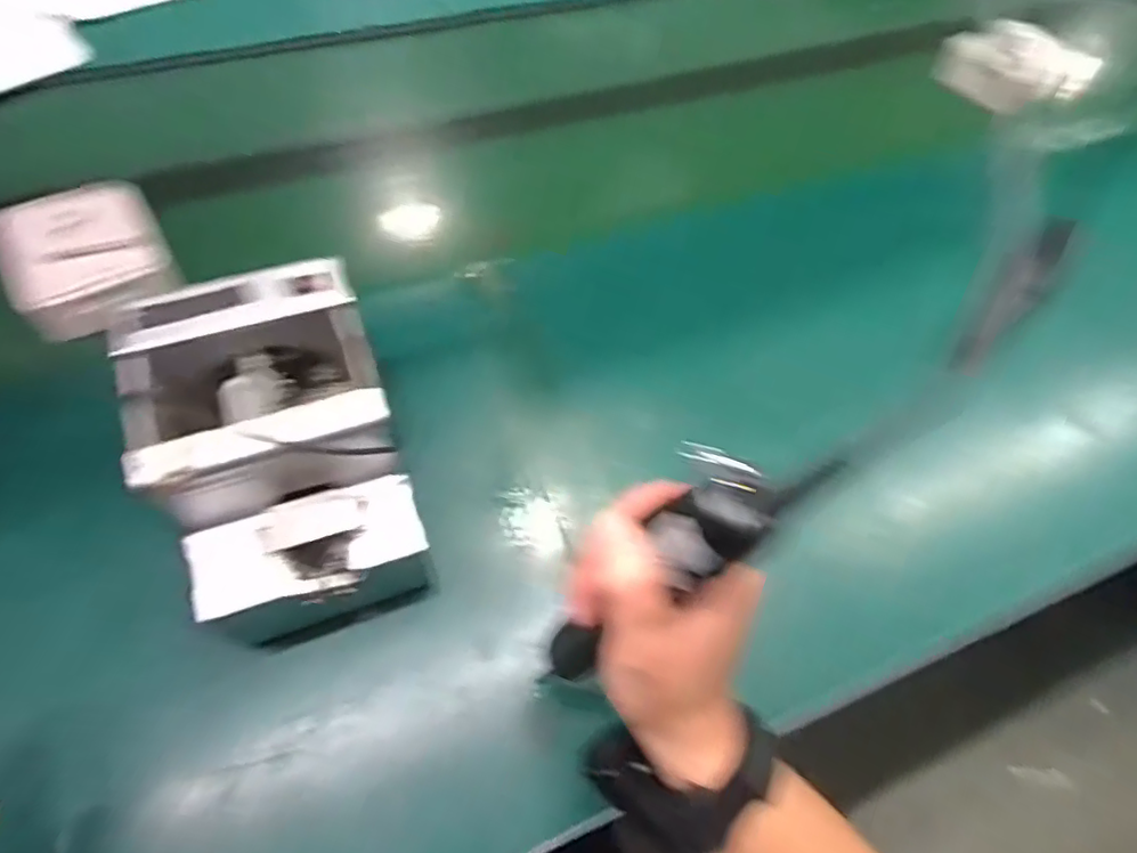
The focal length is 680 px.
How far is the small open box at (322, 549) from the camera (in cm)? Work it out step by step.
Edge pixels: (190, 601), (423, 524)
Actual size ~ 15.5 cm
Size in the image = sqrt((423 - 190)**2 + (601 - 524)**2) = 245 px
Depth = focal length * actual size / size in the image = 680 * 15.5 / 245 = 43.0 cm
